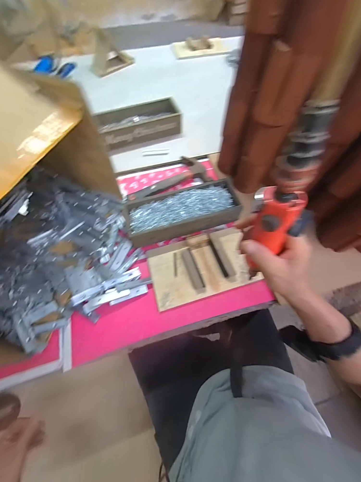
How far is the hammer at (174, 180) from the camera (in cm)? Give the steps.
Opposite edges: (125, 199), (209, 177)
Actual span across the line of sight ~ 25.6 cm
Apparent span = sqrt((209 - 125)**2 + (199 - 177)**2) = 87 px
Focal length ~ 180 px
Distance from the camera = focal length * actual span / apparent span = 180 * 25.6 / 87 = 53.0 cm
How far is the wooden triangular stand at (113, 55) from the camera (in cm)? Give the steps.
Opposite edges: (99, 28), (99, 77)
Actual span across the line of sight ~ 20.7 cm
Apparent span = 77 - 28 = 49 px
Distance from the camera = focal length * actual span / apparent span = 180 * 20.7 / 49 = 76.0 cm
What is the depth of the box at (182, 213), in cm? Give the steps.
Opposite edges: (126, 225), (237, 197)
Actual span across the line of sight ~ 28.9 cm
Apparent span = sqrt((237 - 126)**2 + (225 - 197)**2) = 114 px
Distance from the camera = focal length * actual span / apparent span = 180 * 28.9 / 114 = 45.6 cm
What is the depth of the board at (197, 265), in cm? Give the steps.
Opposite edges: (157, 309), (261, 275)
Actual span across the line of sight ~ 25.2 cm
Apparent span = sqrt((261 - 157)**2 + (309 - 275)**2) = 109 px
Distance from the camera = focal length * actual span / apparent span = 180 * 25.2 / 109 = 41.6 cm
